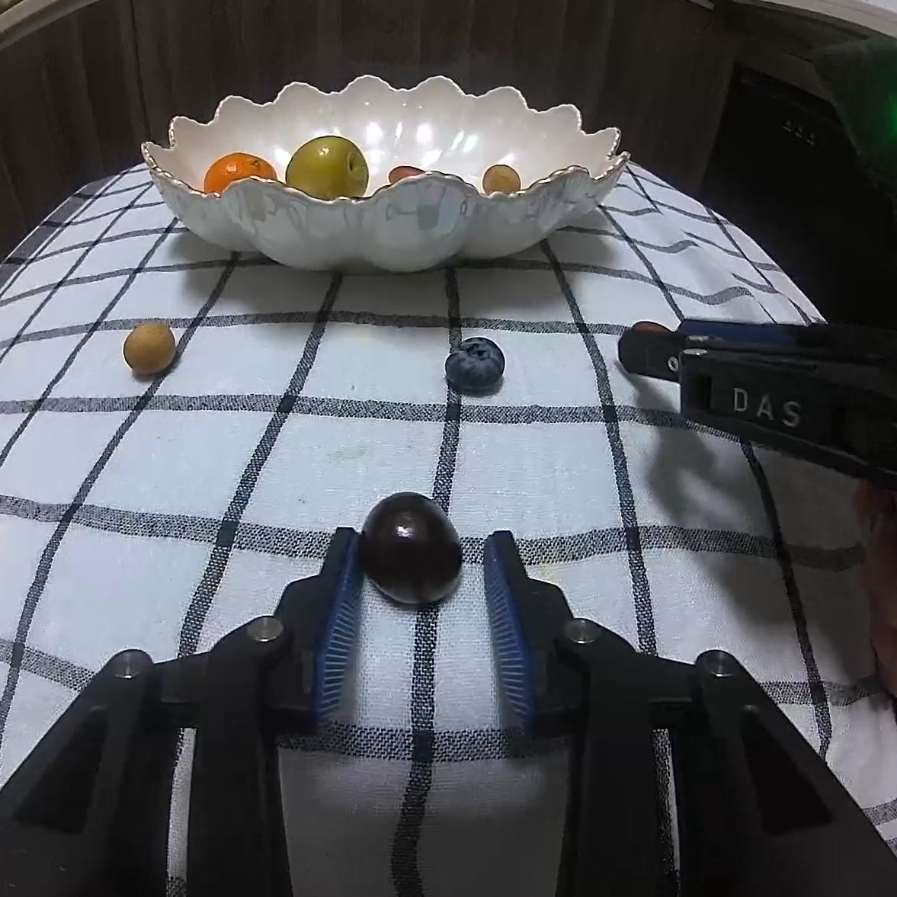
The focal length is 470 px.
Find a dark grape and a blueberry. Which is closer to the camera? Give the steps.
Dark grape: pixel (411, 558), depth ≈ 10.7 cm
Blueberry: pixel (474, 363), depth ≈ 16.6 cm
Depths: 10.7 < 16.6
Closer to the camera: dark grape
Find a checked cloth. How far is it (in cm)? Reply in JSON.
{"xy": [47, 516], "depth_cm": 12.4}
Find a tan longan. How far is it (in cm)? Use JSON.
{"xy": [148, 348], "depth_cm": 16.4}
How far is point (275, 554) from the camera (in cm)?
12.5
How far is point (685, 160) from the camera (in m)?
0.657
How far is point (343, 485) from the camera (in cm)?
14.3
